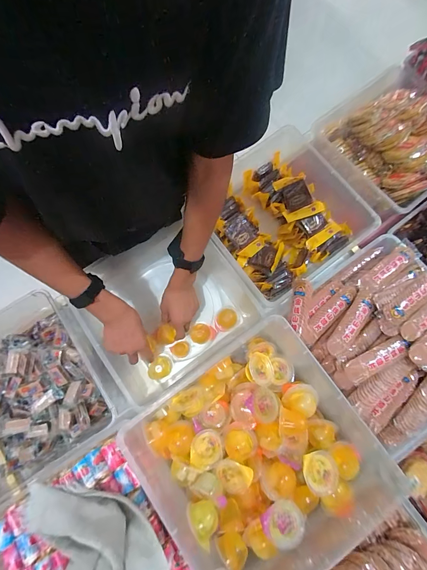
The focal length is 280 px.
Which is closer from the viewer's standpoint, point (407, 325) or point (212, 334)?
point (407, 325)

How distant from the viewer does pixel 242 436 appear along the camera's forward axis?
1.460 feet

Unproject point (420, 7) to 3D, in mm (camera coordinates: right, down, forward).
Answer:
(1133, -1514, 1510)

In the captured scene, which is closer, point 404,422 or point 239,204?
point 404,422

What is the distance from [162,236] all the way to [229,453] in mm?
419

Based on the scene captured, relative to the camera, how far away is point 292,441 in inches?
17.44

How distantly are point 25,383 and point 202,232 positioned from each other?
0.44 m

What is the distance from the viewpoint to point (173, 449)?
1.452ft

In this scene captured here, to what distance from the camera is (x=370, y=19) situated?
5.379 feet

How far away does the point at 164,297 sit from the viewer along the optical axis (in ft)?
1.88

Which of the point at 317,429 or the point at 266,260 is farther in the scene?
the point at 266,260

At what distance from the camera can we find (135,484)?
1.486 feet

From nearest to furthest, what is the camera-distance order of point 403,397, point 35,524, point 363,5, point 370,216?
point 35,524
point 403,397
point 370,216
point 363,5

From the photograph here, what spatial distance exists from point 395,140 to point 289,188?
25.9 cm

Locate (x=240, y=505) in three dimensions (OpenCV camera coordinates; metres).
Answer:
(0.043, 0.351, 0.441)

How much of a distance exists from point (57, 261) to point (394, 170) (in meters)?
0.75

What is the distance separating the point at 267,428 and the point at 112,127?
46.5cm

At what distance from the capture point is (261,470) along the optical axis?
435mm

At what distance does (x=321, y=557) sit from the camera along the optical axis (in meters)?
0.40

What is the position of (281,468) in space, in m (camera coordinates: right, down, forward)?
(0.105, 0.282, 0.423)

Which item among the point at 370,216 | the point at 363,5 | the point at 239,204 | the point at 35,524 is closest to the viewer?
the point at 35,524

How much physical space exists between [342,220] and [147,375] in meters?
0.56

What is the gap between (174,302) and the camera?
548 mm
